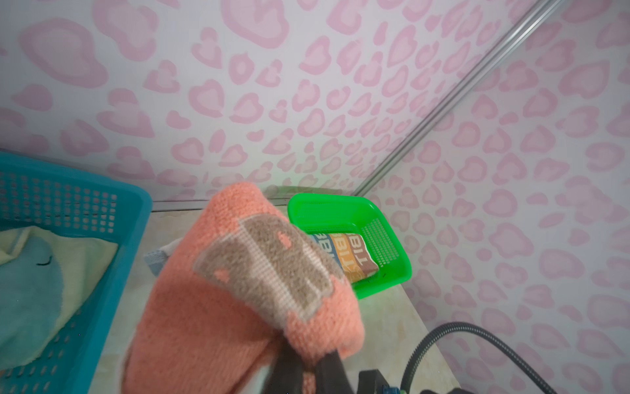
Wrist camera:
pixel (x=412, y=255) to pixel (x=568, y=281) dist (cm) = 35.6
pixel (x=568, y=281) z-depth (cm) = 51.3
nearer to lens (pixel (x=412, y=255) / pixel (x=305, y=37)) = pixel (x=305, y=37)
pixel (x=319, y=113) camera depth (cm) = 49.7
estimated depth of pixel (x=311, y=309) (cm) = 6.8
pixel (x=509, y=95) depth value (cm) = 57.8
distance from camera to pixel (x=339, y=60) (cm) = 42.2
